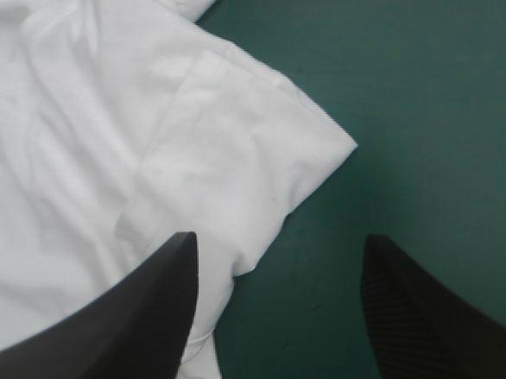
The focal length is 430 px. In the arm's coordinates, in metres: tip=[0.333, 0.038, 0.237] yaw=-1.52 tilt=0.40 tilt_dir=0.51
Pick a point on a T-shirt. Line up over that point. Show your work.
T-shirt: pixel (147, 130)
Where the gripper would land: (321, 201)
Gap right in the picture: about -0.118 m
Gap up in the picture: about 0.044 m
Picture right, in the arm's axes = (cos(yaw), sin(yaw)) = (cos(-1.52), sin(-1.52)) = (0.051, -0.999)
Picture up, in the arm's axes = (-sin(yaw), cos(yaw)) = (0.999, 0.051)
Move = gap right * picture right + gap up * picture up = -0.118 * (0.051, -0.999) + 0.044 * (0.999, 0.051) = (0.038, 0.120) m
Target = tip + move = (0.333, 0.038) + (0.038, 0.120) = (0.371, 0.158) m
Distance to move = sqrt(0.038^2 + 0.120^2) = 0.126 m
Lined up already (within 0.02 m)? 0.126 >= 0.02, so no
